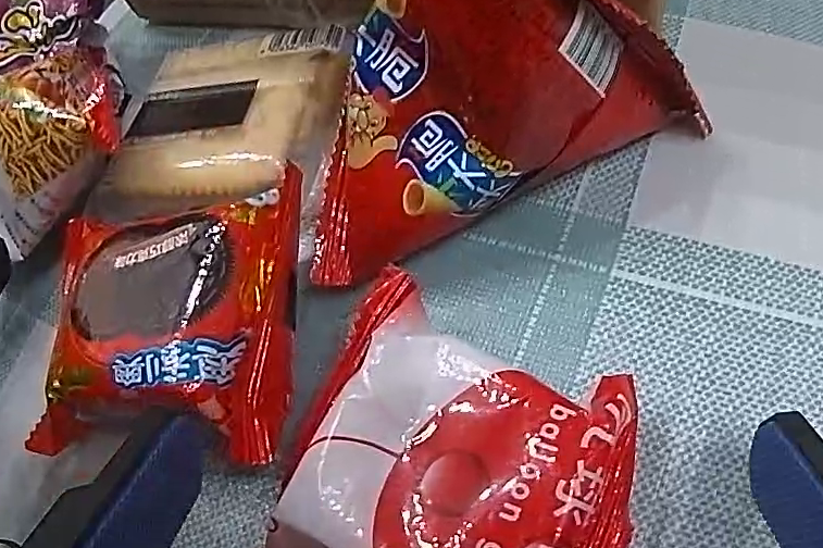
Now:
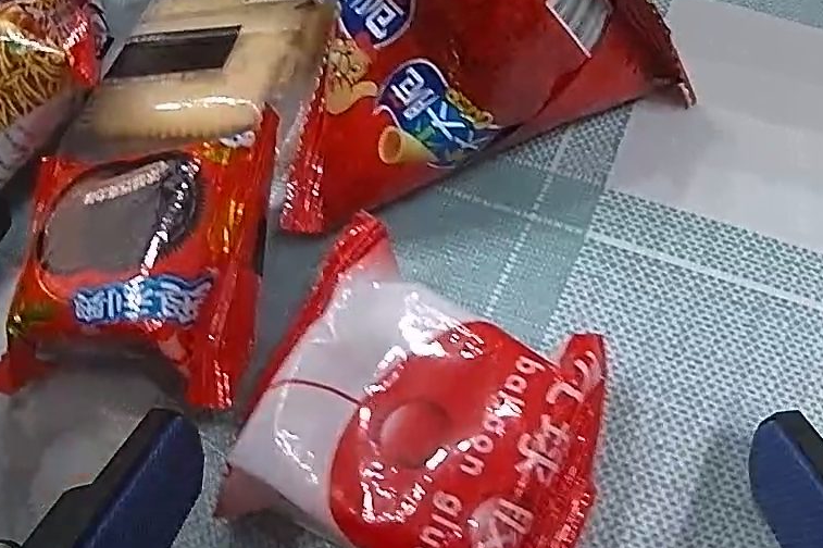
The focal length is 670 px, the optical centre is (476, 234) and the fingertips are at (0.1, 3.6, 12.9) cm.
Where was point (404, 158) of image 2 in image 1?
[428, 209]
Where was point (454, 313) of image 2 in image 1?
[486, 362]
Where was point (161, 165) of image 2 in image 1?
[189, 228]
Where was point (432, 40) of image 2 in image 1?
[447, 92]
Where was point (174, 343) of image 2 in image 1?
[213, 403]
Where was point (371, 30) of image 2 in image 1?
[387, 84]
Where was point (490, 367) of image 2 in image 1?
[524, 415]
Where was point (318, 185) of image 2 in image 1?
[344, 239]
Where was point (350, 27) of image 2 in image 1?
[366, 82]
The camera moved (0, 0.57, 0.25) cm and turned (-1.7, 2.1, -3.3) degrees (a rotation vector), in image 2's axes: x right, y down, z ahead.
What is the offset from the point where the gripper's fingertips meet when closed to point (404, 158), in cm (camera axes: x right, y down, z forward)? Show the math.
Match in image 1: (428, 209)
Lens distortion: small
Without the rotation = (428, 209) rotated by (1.7, -2.1, 3.3) degrees = (405, 186)
Parallax in y = 186 - 158 = 28 px
Pixels from centre = 186 - 234 = -48 px
Depth = (focal length * move down - pixels from centre * move ahead) / parallax = (670 * 0.57 - (-48) * 0.25) / 28 = (381.9 - (-12)) / 28 = 393.9 / 28 = 14.1 cm
Right of the camera = (x - centre x) * depth / focal length = (404 - 476) * 14.1 / 670 = -1.5 cm
Down from the camera = (y - centre y) * depth / focal length = (158 - 234) * 14.1 / 670 = -1.6 cm
From the fingertips = (right, down, depth) - fingertips = (-1.5, -1.6, 14.1) - (0.1, 3.6, 12.9) = (-1.6, -5.2, 1.2) cm
Between the fingers? no
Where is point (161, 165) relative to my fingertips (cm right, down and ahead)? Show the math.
Match in image 1: (189, 228)
Lens distortion: too large to triangulate
Depth by eye ≈ 13.2 cm
Right of the camera ≈ -6.8 cm
Down from the camera ≈ -1.5 cm
From the fingertips = (right, down, depth) - fingertips = (-6.8, -1.5, 13.2) - (0.1, 3.6, 12.9) = (-6.9, -5.1, 0.3) cm
Between the fingers? no
